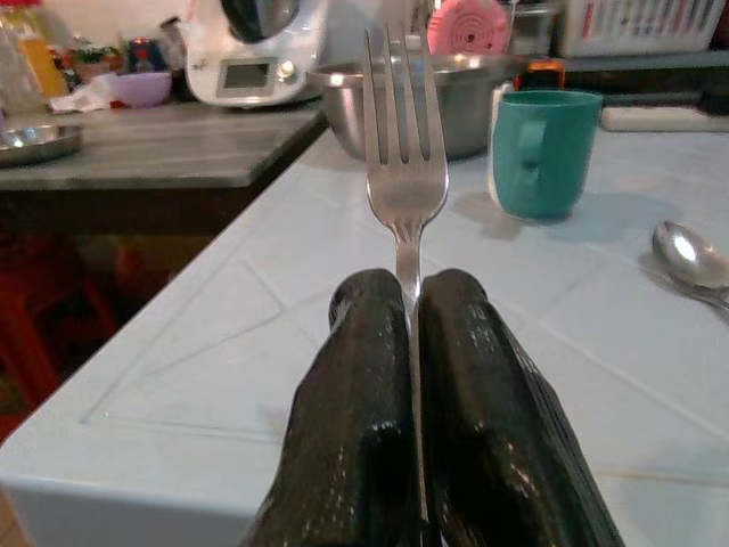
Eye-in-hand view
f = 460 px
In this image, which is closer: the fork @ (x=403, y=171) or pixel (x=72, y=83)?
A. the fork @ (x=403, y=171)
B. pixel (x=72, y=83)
A
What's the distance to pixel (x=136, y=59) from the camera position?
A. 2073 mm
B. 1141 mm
B
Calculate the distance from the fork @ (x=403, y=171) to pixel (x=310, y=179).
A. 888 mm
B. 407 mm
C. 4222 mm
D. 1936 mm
B
